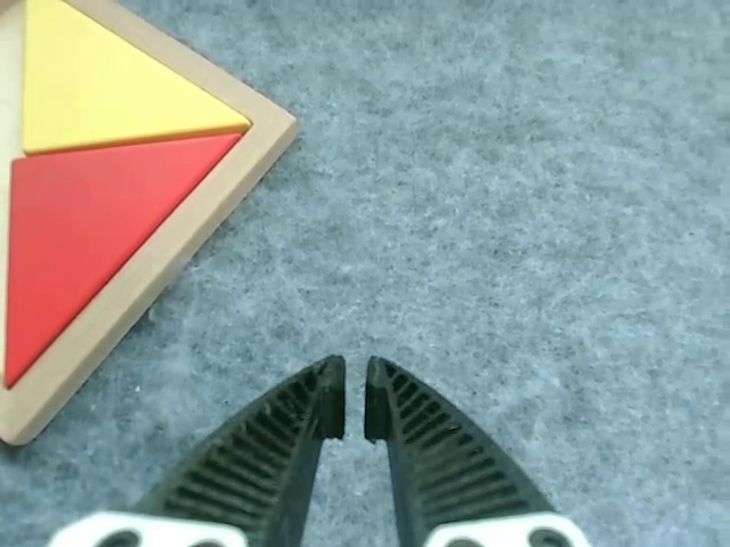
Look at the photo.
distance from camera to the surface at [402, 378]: 11.6 cm.
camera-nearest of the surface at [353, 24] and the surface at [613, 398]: The surface at [613, 398].
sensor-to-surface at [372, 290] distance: 15.8 cm.
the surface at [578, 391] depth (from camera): 15.3 cm.
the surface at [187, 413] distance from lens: 14.4 cm.
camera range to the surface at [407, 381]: 11.5 cm.
